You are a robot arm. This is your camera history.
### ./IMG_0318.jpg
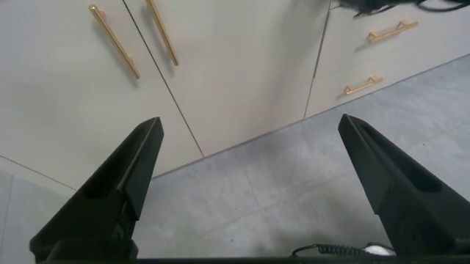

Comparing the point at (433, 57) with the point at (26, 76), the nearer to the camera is the point at (26, 76).
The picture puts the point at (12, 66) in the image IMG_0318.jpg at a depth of 0.38 metres.
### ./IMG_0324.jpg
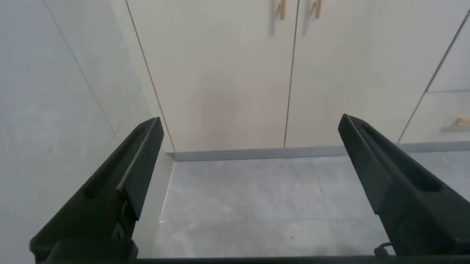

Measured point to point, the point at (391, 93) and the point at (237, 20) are 0.51 metres apart.
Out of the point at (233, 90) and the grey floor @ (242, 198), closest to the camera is the point at (233, 90).
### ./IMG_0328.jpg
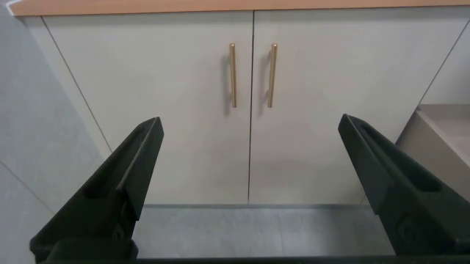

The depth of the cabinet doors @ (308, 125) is 0.59 metres.
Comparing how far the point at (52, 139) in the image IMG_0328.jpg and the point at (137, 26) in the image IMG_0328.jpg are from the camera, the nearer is the point at (137, 26) in the image IMG_0328.jpg.
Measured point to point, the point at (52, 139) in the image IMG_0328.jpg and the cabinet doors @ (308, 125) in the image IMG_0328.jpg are 0.59 metres apart.
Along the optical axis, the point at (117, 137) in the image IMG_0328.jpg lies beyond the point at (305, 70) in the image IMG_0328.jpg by 0.14 metres.
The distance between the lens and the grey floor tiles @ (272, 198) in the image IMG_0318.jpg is 0.87 metres.
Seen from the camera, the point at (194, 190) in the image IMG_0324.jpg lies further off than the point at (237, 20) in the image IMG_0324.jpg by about 0.31 metres.
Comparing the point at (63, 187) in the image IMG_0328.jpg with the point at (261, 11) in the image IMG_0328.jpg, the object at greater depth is the point at (63, 187) in the image IMG_0328.jpg.
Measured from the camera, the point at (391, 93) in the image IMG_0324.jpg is 0.70 metres away.
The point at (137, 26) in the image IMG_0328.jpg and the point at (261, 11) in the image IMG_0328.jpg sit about 0.22 metres from each other.
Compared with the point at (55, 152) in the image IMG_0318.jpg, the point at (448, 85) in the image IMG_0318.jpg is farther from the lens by 0.45 metres.
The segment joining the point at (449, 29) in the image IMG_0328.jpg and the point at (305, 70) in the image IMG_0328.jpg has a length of 0.26 metres.
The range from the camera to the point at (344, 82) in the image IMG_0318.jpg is 0.79 metres.
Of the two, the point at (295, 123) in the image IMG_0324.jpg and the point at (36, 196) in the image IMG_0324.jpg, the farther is the point at (295, 123) in the image IMG_0324.jpg.
